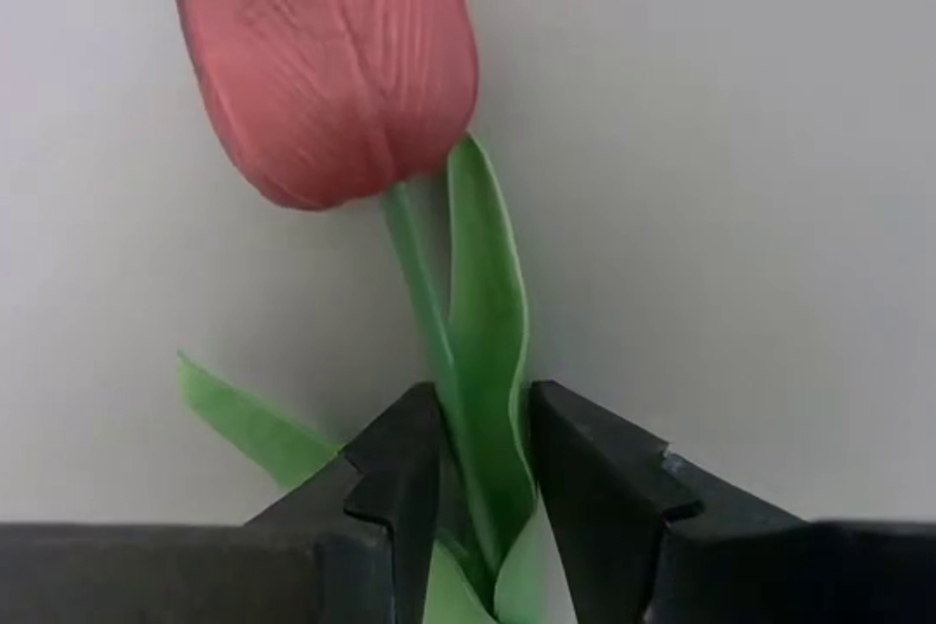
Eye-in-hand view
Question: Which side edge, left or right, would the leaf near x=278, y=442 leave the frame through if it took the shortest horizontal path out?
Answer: left

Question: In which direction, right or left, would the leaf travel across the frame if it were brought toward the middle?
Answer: right

